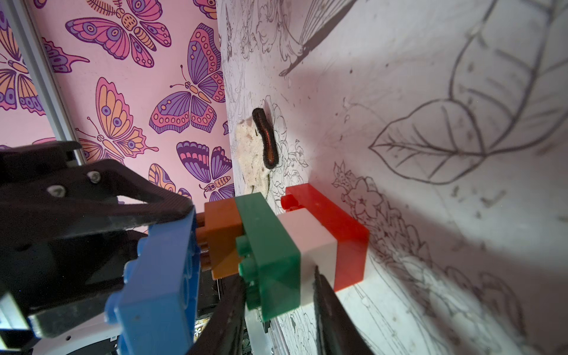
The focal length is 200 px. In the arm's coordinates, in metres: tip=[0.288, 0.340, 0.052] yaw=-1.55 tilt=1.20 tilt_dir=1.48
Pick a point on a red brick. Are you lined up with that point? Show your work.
Red brick: at (343, 240)
Where the gripper would land if lowered straight down: (280, 287)
Error right in the picture ≈ 0.005 m
Error up in the picture ≈ 0.021 m
Picture right, in the arm's axes = (cos(yaw), sin(yaw)) = (cos(-1.55), sin(-1.55)) = (0.021, -1.000)
Picture up, in the arm's axes = (-sin(yaw), cos(yaw)) = (1.000, 0.021)
Move = error right × picture right + error up × picture up = 0.005 × (0.021, -1.000) + 0.021 × (1.000, 0.021) = (0.021, -0.005) m
New position = tip + move = (0.288, 0.340) + (0.021, -0.005) = (0.309, 0.335) m
Length of the move = √(0.021² + (-0.005)²) = 0.022 m
Lined up (within 0.02 m)? 0.022 ≥ 0.02, so no
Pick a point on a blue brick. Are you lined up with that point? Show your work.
Blue brick: at (156, 276)
Where the gripper would land if lowered straight down: (280, 287)
Error right in the picture ≈ -0.007 m
Error up in the picture ≈ 0.017 m
Picture right, in the arm's axes = (cos(yaw), sin(yaw)) = (cos(-1.55), sin(-1.55)) = (0.021, -1.000)
Picture up, in the arm's axes = (-sin(yaw), cos(yaw)) = (1.000, 0.021)
Move = error right × picture right + error up × picture up = -0.007 × (0.021, -1.000) + 0.017 × (1.000, 0.021) = (0.017, 0.007) m
New position = tip + move = (0.288, 0.340) + (0.017, 0.007) = (0.305, 0.347) m
Length of the move = √(0.017² + 0.007²) = 0.018 m
Lined up (within 0.02 m)? 0.018 < 0.02, so yes
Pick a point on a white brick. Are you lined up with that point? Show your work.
White brick: at (307, 243)
Where the gripper would land if lowered straight down: (280, 287)
Error right in the picture ≈ 0.001 m
Error up in the picture ≈ 0.021 m
Picture right, in the arm's axes = (cos(yaw), sin(yaw)) = (cos(-1.55), sin(-1.55)) = (0.021, -1.000)
Picture up, in the arm's axes = (-sin(yaw), cos(yaw)) = (1.000, 0.021)
Move = error right × picture right + error up × picture up = 0.001 × (0.021, -1.000) + 0.021 × (1.000, 0.021) = (0.021, -0.001) m
New position = tip + move = (0.288, 0.340) + (0.021, -0.001) = (0.309, 0.339) m
Length of the move = √(0.021² + (-0.001)²) = 0.021 m
Lined up (within 0.02 m)? 0.021 ≥ 0.02, so no
